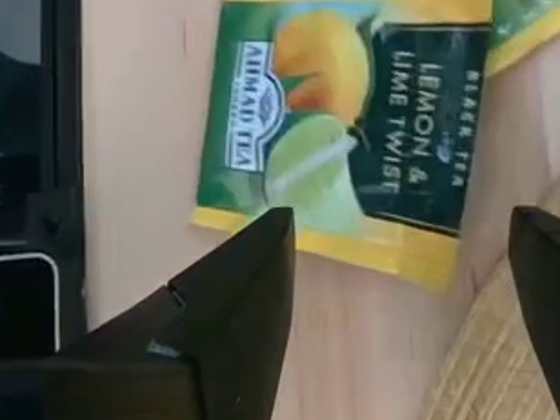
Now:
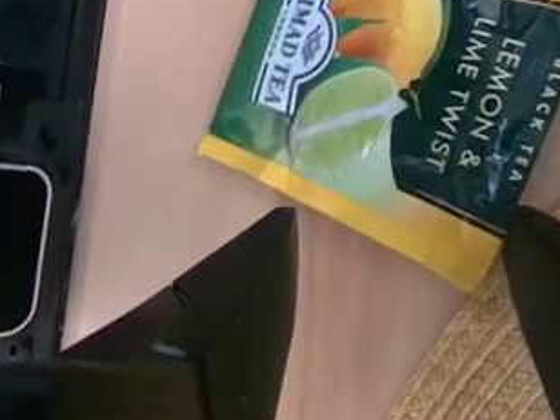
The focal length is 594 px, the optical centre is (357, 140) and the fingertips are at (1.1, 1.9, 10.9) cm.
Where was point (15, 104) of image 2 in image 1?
[15, 202]
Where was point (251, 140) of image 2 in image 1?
[234, 202]
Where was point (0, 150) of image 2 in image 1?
[8, 243]
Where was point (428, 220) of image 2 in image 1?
[396, 237]
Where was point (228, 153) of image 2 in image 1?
[216, 218]
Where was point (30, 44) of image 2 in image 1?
[22, 131]
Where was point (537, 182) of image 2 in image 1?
[475, 187]
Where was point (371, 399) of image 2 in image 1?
[369, 415]
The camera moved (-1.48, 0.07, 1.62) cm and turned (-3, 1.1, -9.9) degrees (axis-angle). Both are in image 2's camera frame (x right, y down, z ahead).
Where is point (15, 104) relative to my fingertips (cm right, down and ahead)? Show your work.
Same point in image 1: (15, 202)
Lens distortion: small
Corrected for the turn = (15, 202) rotated by (3, -1.1, 9.9) degrees = (-3, 110)
Disparity in x = -3 - 15 = -18 px
Pixels from centre = -3 - 357 = -360 px
Depth = (focal length × move right - pixels from centre × move ahead) / disparity = (594 × (-1.48) - (-360) × 1.62) / (-18) = (-879.12 - (-583.2)) / (-18) = -295.92 / (-18) = 16.4 cm
Right of the camera = (x - centre x) × depth / focal length = (15 - 357) × 16.4 / 594 = -9.4 cm
Down from the camera = (y - centre y) × depth / focal length = (104 - 140) × 16.4 / 594 = -1.0 cm
From the fingertips = (right, down, depth) - fingertips = (-9.4, -1.0, 16.4) - (1.1, 1.9, 10.9) = (-10.5, -2.9, 5.5) cm
If I closed now, would that point be between the fingertips? no
